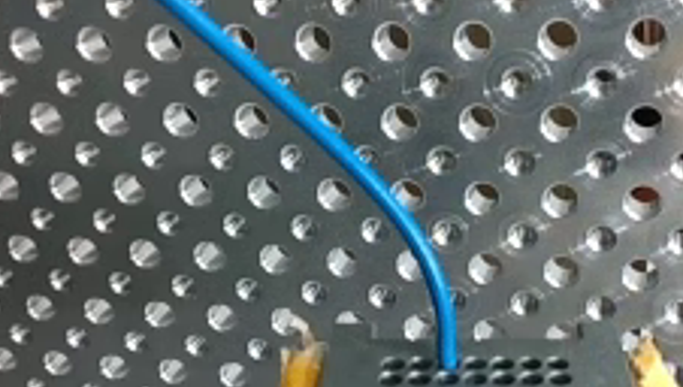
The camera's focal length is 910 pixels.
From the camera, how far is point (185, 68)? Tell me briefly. About 0.244 metres.
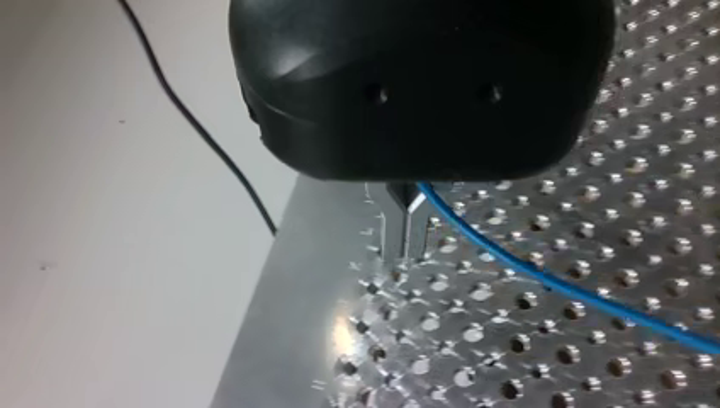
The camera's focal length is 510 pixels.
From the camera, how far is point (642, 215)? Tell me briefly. About 0.243 metres.
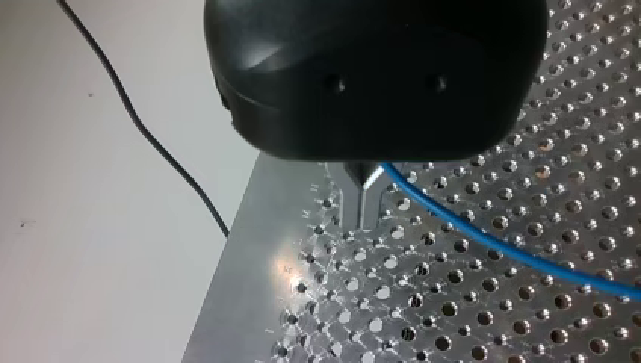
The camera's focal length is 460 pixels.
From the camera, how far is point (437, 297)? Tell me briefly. About 0.278 metres.
